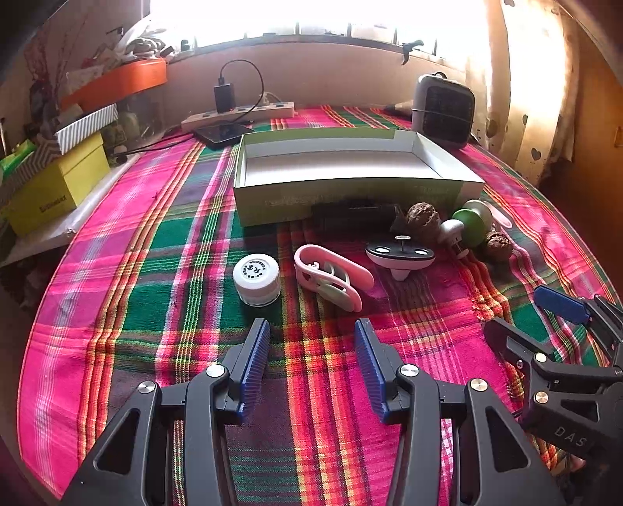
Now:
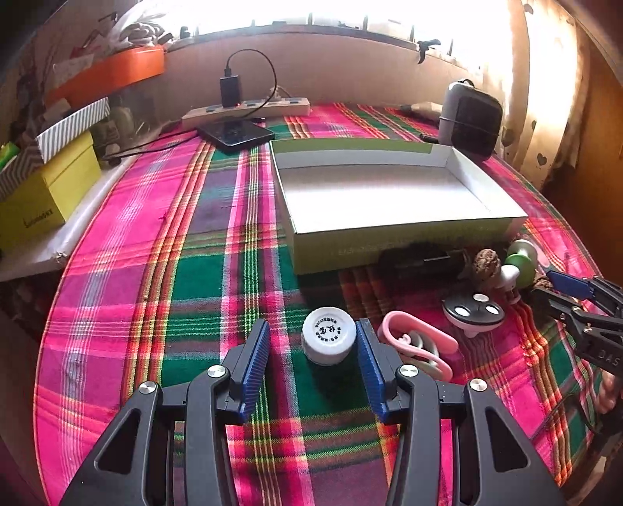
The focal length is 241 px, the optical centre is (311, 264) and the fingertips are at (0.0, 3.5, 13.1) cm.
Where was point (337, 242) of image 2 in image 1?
[269, 194]
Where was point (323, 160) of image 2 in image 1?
[290, 149]
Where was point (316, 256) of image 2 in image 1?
[253, 208]
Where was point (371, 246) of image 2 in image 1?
[302, 199]
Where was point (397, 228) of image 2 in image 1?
[327, 182]
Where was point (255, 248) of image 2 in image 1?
[217, 212]
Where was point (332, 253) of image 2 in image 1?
[266, 205]
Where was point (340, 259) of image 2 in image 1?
[274, 211]
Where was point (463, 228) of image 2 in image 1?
[403, 188]
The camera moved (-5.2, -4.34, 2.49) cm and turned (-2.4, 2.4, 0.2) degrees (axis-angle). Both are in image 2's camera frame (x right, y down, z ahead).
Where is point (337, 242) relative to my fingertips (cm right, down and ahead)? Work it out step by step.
Same point in image 1: (269, 194)
Lens distortion: small
Corrected for the turn = (269, 194) rotated by (2.4, -2.4, -0.2) degrees = (258, 182)
Parallax in x = 258 - 337 = -79 px
Pixels from centre = 258 - 311 = -53 px
Depth = (focal length * move right - pixels from centre * move ahead) / parallax = (241 * (-5.2) - (-53) * 2.49) / (-79) = (-1253.2 - (-131.97)) / (-79) = -1121.23 / (-79) = 14.2 cm
Right of the camera = (x - centre x) * depth / focal length = (337 - 311) * 14.2 / 241 = 1.5 cm
Down from the camera = (y - centre y) * depth / focal length = (242 - 264) * 14.2 / 241 = -1.3 cm
From the fingertips = (right, down, depth) - fingertips = (1.5, -1.3, 14.2) - (0.0, 3.5, 13.1) = (1.5, -4.8, 1.1) cm
Would the fingertips close on that exact spot? no
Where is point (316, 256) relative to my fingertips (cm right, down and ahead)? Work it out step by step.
Same point in image 1: (253, 208)
Lens distortion: small
Corrected for the turn = (253, 208) rotated by (2.4, -2.4, -0.2) degrees = (241, 197)
Parallax in x = 241 - 316 = -75 px
Pixels from centre = 241 - 311 = -70 px
Depth = (focal length * move right - pixels from centre * move ahead) / parallax = (241 * (-5.2) - (-70) * 2.49) / (-75) = (-1253.2 - (-174.3)) / (-75) = -1078.9 / (-75) = 14.4 cm
Right of the camera = (x - centre x) * depth / focal length = (316 - 311) * 14.4 / 241 = 0.3 cm
Down from the camera = (y - centre y) * depth / focal length = (256 - 264) * 14.4 / 241 = -0.5 cm
From the fingertips = (right, down, depth) - fingertips = (0.3, -0.5, 14.4) - (0.0, 3.5, 13.1) = (0.3, -4.0, 1.3) cm
Would the fingertips close on that exact spot? no
